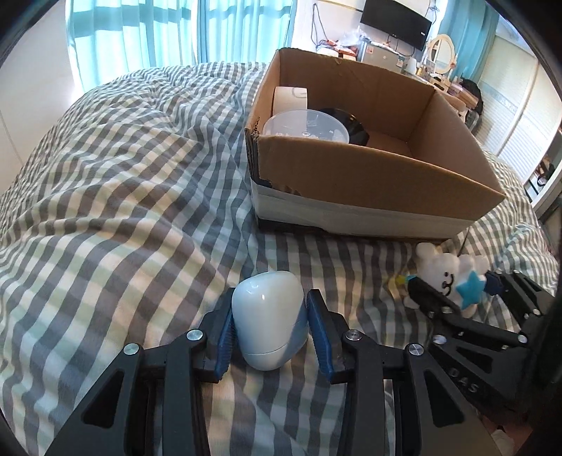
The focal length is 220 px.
please estimate depth for the spot at pixel column 355, row 368
(Unit: centimetres) Answer in JSON.
=> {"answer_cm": 6.1}
Between the spot at pixel column 335, row 314 and the spot at pixel column 209, row 128, which is nearer the lens? Answer in JSON.
=> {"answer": "spot at pixel column 335, row 314"}
I want to know how far the spot at pixel column 320, row 417 is from the spot at pixel column 138, row 170. (Unit: centimetres) Answer in JSON.
=> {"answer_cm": 21.0}
Could you estimate how far the spot at pixel column 148, row 235 is from the camera in centimetres? Answer in JSON.
=> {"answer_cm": 11.1}
is the spot at pixel column 320, row 417 further away than 4 cm from cam
Answer in JSON.
=> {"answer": true}
What's the difference between how far the spot at pixel column 211, row 78 is and how far the spot at pixel column 138, row 170 is from the camera in centimetres? Answer in JSON.
=> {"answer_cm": 22.1}
